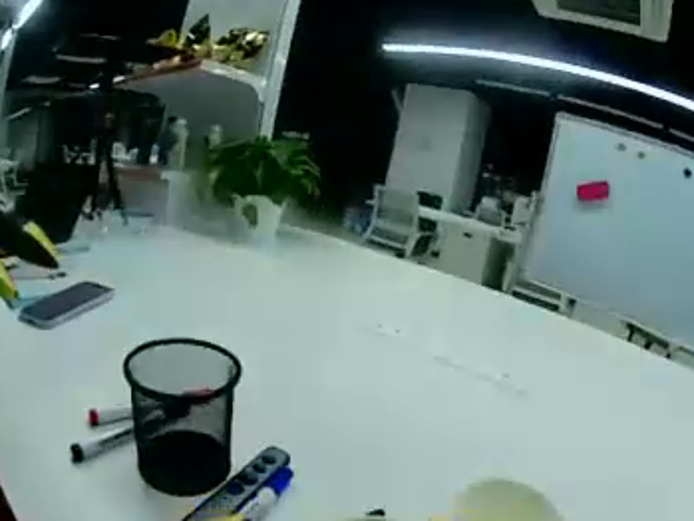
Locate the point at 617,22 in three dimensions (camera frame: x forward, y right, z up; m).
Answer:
(2.084, 1.814, 1.716)

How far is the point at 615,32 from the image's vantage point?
8.001 feet

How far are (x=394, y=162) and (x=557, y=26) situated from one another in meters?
3.716

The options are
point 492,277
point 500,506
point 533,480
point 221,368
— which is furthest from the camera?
point 492,277

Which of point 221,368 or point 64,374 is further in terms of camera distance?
point 64,374

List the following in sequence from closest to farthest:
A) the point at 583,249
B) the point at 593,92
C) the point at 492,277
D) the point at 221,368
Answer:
the point at 221,368 < the point at 583,249 < the point at 492,277 < the point at 593,92

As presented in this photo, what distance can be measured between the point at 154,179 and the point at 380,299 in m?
0.868

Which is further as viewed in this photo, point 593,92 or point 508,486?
point 593,92

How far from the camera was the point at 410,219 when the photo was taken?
11.866 ft

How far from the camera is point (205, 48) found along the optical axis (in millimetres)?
1226

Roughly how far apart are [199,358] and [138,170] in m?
1.203

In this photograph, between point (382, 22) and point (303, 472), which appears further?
point (382, 22)

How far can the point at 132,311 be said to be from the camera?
0.593 meters

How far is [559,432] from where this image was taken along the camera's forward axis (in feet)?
1.529

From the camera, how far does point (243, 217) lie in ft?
3.883

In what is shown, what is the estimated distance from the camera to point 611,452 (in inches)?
16.93

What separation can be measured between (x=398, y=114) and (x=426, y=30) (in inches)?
96.70

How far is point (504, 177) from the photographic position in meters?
5.817

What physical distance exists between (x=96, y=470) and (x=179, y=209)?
1.125 metres

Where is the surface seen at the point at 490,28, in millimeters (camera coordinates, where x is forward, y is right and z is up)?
(3277, 1290, 2176)

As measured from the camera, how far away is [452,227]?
339.7cm

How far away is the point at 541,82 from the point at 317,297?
5062mm

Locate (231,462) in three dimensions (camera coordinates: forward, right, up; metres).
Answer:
(0.322, -0.101, -0.172)
